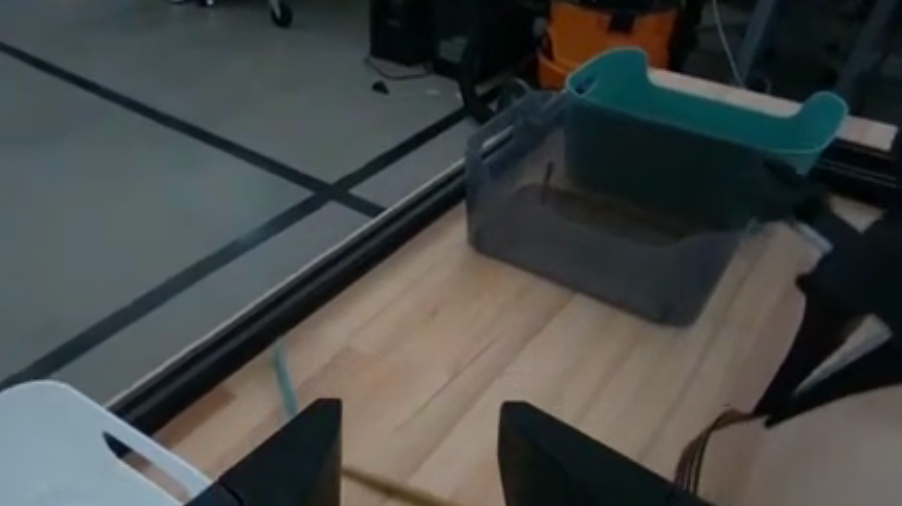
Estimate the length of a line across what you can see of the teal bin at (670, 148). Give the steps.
Real size ≈ 17.8 cm
Opposite edges: (570, 114), (808, 169)
Size in pixels = √((808 − 570)² + (169 − 114)²) = 244 px
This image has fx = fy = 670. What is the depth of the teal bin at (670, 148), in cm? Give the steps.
Depth = focal length × real size ÷ size in pixels = 670 × 17.8 ÷ 244 = 48.9 cm
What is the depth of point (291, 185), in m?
2.20
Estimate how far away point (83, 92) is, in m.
2.75
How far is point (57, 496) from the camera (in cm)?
32.9
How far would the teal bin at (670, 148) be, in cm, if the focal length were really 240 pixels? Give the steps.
Depth = focal length × real size ÷ size in pixels = 240 × 17.8 ÷ 244 = 17.5 cm
